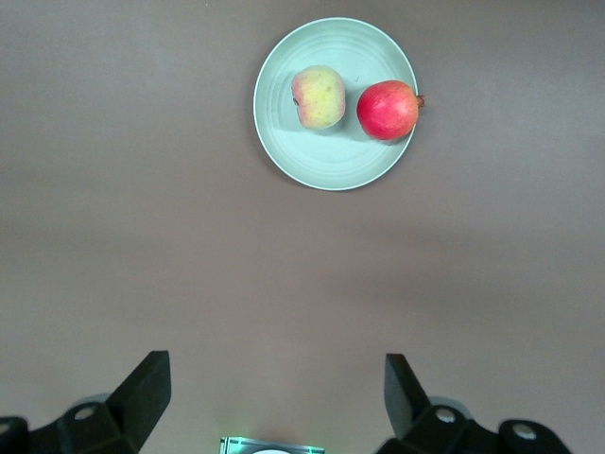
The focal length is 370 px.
1. At which pixel can you see a green plate, and how far away, in mm?
column 331, row 166, 536 mm
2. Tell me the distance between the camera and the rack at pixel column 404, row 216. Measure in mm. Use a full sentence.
There isn't a rack in this view.
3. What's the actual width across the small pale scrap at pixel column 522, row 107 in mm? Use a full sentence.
I don't see the small pale scrap anywhere in the frame.
4. Find an apple. Give the pixel, then the depth in mm.
column 388, row 110, 453 mm
